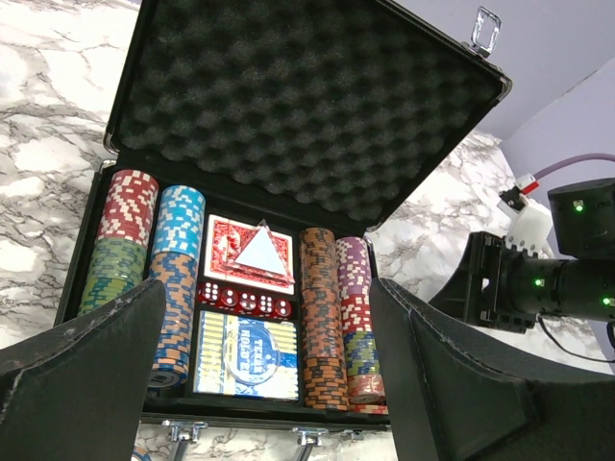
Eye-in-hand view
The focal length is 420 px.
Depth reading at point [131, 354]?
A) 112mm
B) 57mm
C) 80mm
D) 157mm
A) 112mm
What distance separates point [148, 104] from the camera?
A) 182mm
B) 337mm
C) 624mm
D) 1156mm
B) 337mm
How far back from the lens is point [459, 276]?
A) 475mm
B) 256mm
A) 475mm
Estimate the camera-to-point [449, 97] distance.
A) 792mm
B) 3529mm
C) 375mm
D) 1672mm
C) 375mm
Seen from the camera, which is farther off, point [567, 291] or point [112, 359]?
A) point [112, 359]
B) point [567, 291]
B) point [567, 291]
